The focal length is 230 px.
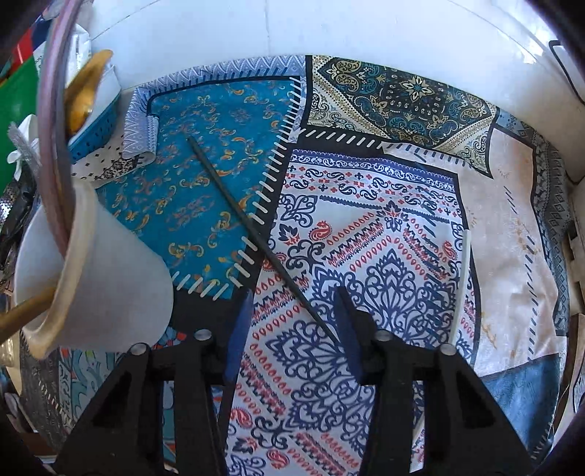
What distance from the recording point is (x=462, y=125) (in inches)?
7.55

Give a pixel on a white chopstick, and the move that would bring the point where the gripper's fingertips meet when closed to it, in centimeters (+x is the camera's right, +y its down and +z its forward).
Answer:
(463, 278), offset (13.3, -0.2, 0.5)

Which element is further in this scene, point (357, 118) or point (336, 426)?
point (357, 118)

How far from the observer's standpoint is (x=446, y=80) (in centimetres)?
16.6

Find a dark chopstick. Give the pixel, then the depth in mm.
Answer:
(252, 234), 157 mm

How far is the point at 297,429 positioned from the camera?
0.329ft

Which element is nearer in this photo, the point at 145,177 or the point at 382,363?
the point at 382,363

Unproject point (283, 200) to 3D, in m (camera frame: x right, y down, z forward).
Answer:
(-0.007, -0.027, 0.172)

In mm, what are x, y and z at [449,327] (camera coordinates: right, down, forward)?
(110, 65, 121)

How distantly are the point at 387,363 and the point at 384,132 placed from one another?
22.5 cm

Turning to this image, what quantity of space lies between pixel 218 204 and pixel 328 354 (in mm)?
137

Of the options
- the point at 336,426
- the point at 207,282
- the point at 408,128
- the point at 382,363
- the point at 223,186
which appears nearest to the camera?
the point at 382,363

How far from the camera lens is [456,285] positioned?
0.135m

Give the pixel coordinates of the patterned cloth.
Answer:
[512,256]

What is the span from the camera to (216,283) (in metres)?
0.144

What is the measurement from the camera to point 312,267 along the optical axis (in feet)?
0.482

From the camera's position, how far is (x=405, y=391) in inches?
1.88

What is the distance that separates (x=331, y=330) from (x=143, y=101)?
13.43 inches

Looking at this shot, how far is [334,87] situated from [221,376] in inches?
10.59

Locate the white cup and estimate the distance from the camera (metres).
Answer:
[109,286], 0.075 metres

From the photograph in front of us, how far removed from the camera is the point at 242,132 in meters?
0.211
